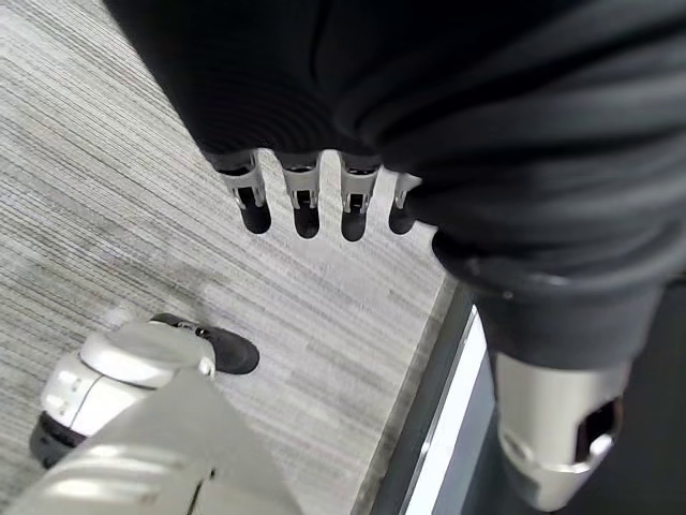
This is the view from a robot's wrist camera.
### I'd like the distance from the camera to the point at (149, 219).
54.0cm.

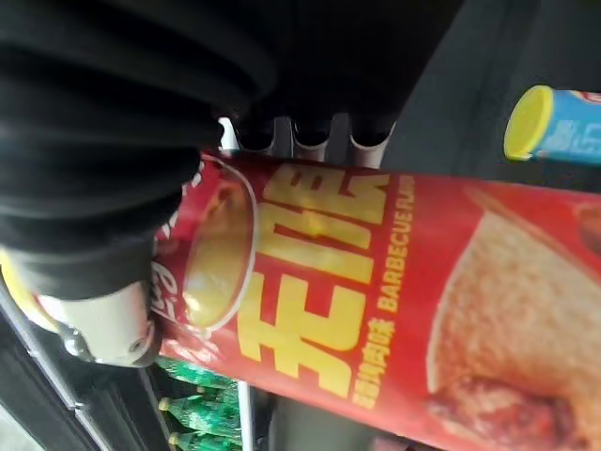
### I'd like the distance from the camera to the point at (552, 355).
6.3cm.

